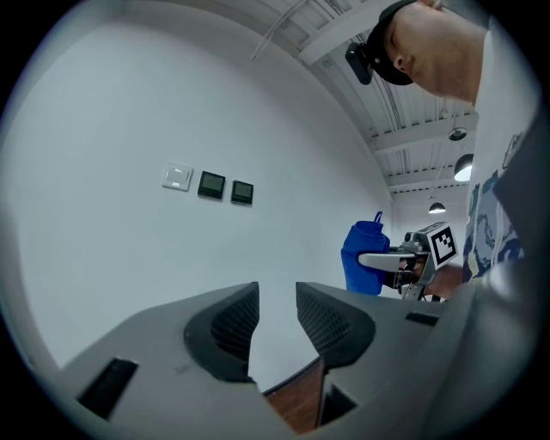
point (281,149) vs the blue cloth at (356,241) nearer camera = The blue cloth at (356,241)
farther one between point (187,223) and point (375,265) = Point (187,223)
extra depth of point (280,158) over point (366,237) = 0.43 m
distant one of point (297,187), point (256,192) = Point (297,187)
